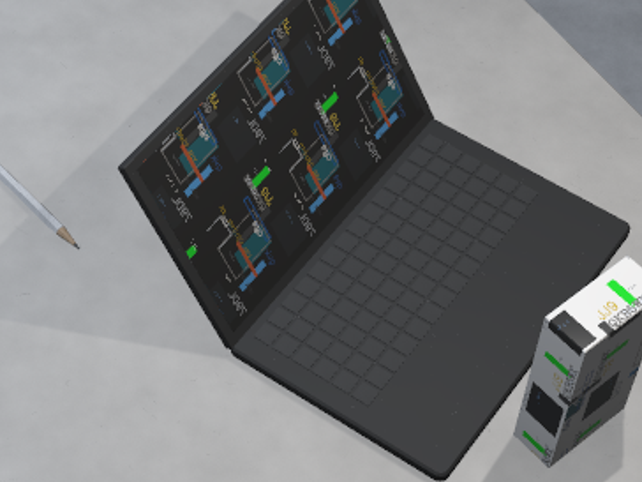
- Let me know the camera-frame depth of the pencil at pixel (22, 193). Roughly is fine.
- 145 cm
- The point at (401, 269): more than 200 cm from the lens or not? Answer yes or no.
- no
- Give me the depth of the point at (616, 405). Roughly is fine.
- 134 cm
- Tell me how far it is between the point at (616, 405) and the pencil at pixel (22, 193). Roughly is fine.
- 53 cm
